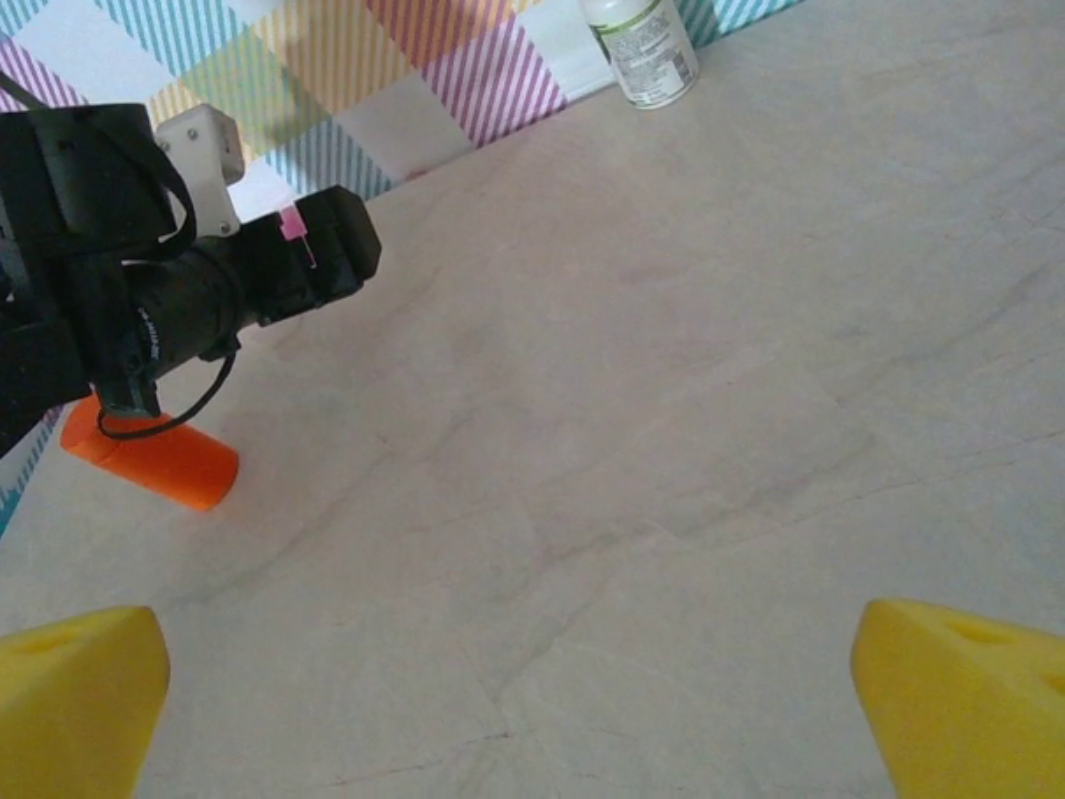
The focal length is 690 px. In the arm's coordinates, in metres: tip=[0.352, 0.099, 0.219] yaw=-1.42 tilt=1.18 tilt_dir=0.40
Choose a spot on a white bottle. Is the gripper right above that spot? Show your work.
White bottle: at (638, 35)
Where the gripper would land: (822, 795)
Offset right in the picture: about 0.016 m, ignoring height (the point only appears left of the landing spot because of the viewpoint)
Offset up in the picture: about 0.390 m
Picture right, in the arm's axes = (cos(yaw), sin(yaw)) = (cos(-1.42), sin(-1.42)) = (0.150, -0.989)
Picture up, in the arm's axes = (-sin(yaw), cos(yaw)) = (0.989, 0.150)
Move = offset right * picture right + offset up * picture up = 0.016 * (0.150, -0.989) + 0.390 * (0.989, 0.150) = (0.388, 0.043) m
Goal = tip + move = (0.352, 0.099) + (0.388, 0.043) = (0.740, 0.142) m
Length of the move = sqrt(0.388^2 + 0.043^2) = 0.390 m
Lined up (within 0.02 m)? 0.390 >= 0.02, so no
